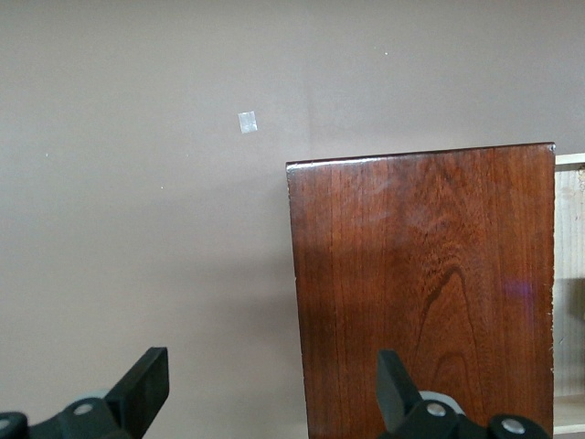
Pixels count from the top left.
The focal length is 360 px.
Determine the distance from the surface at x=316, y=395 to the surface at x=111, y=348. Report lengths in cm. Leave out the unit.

39

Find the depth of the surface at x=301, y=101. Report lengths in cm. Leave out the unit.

53

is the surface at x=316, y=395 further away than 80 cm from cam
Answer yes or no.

No

